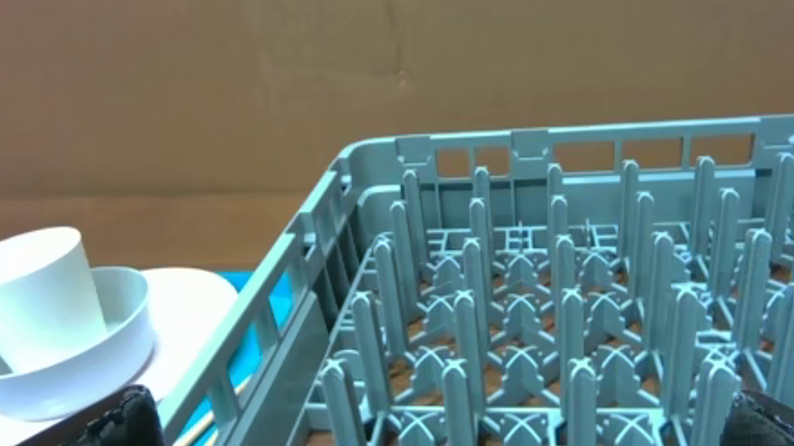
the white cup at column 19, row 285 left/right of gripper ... left
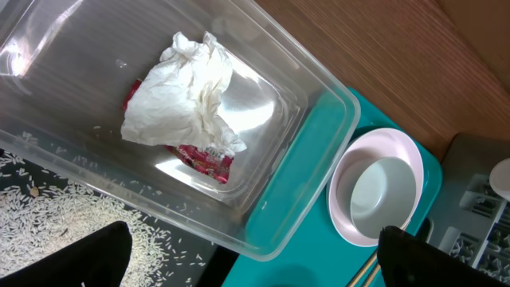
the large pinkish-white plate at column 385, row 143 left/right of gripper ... right
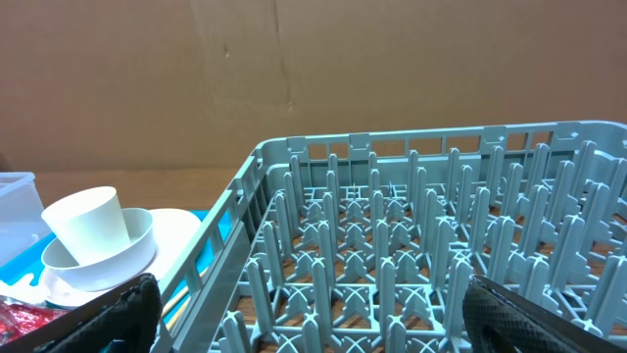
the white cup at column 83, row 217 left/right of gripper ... left
